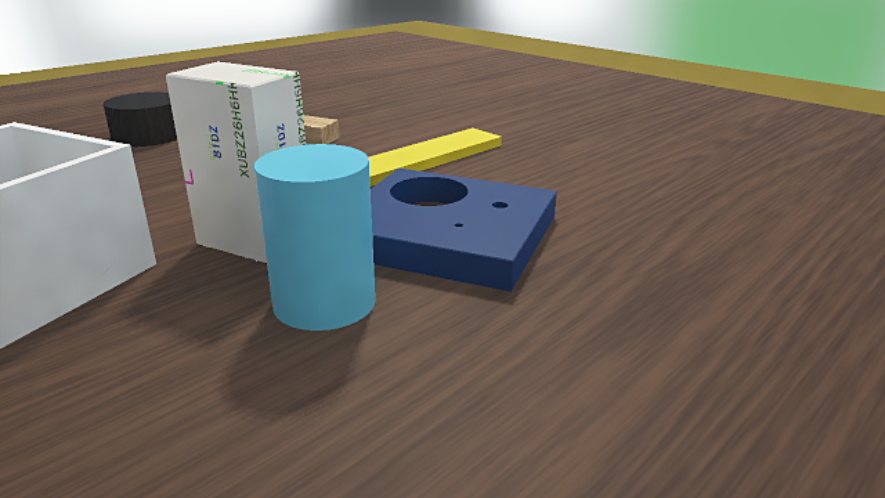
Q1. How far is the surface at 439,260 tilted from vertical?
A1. Roughly 0°

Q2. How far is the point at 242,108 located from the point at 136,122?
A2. Roughly 22 centimeters

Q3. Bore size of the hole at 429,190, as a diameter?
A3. Roughly 4 centimeters

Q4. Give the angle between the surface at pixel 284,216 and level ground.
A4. Roughly 90°

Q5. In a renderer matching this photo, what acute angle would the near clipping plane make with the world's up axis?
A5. Roughly 27°

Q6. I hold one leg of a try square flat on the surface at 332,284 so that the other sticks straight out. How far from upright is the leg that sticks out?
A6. Roughly 90°

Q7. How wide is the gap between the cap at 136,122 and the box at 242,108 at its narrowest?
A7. Roughly 16 centimeters

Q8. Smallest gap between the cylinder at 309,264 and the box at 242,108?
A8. Roughly 2 centimeters

